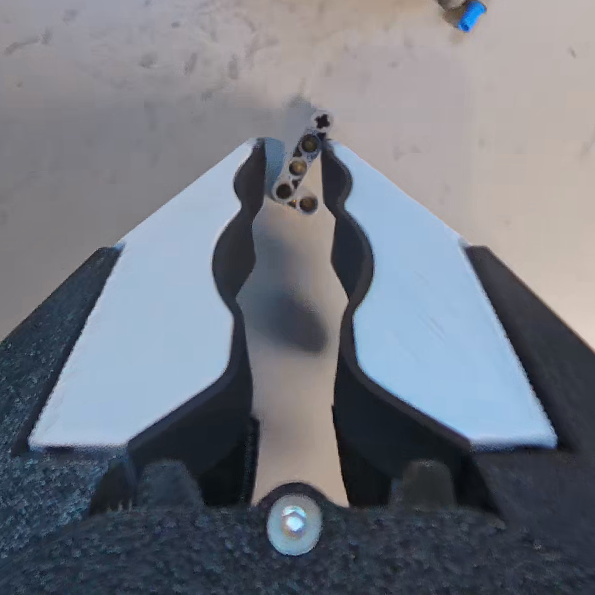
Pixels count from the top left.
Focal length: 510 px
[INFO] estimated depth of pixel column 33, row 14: 0.15 meters
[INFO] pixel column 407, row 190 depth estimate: 0.16 meters
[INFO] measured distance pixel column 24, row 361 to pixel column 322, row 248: 0.10 meters
